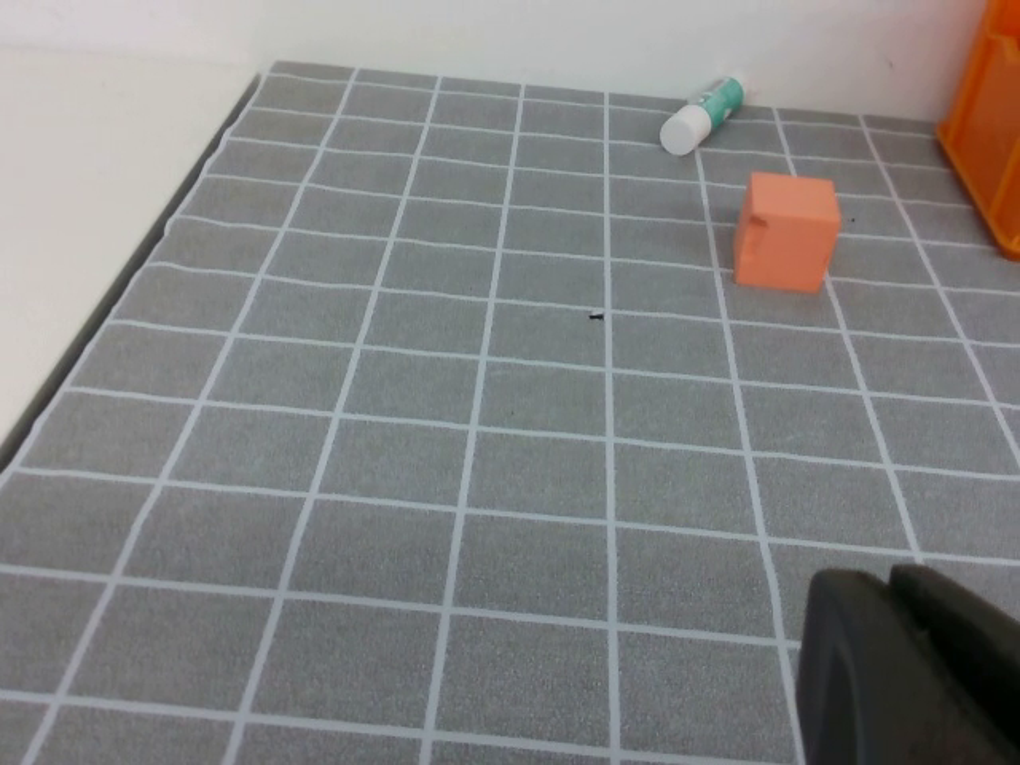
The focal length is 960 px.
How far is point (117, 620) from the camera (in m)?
0.286
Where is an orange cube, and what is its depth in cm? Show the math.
Pixel: (788, 230)
Edges: (780, 289), (795, 177)
Apparent span = √((795 − 780)² + (289 − 177)²) = 113 px
Physical span ≈ 5.0 cm
Distance = focal length × physical span / apparent span = 960 × 5.0 / 113 = 42.5 cm
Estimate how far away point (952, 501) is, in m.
0.339
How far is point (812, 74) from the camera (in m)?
0.567
